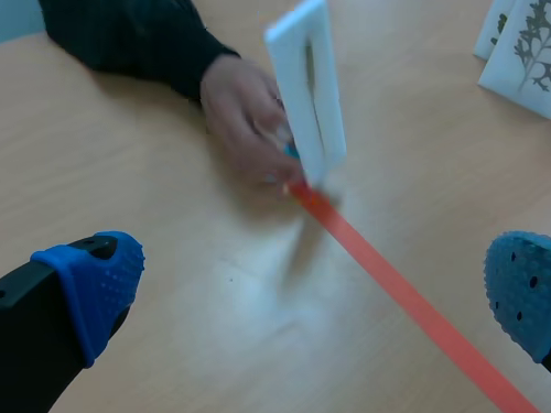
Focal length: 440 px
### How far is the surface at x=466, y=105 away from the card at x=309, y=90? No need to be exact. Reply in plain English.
Estimated: 23 cm.

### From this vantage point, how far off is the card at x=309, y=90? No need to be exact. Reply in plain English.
I'd say 31 cm.

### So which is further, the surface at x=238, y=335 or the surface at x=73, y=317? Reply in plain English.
The surface at x=238, y=335 is deeper.

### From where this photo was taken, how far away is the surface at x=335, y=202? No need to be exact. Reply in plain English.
38 cm from the camera.

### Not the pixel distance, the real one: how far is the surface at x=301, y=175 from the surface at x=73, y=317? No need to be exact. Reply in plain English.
~28 cm

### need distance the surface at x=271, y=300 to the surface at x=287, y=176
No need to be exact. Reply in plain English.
About 11 cm, straight-line.

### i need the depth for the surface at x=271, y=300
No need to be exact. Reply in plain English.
I'd estimate 32 cm.

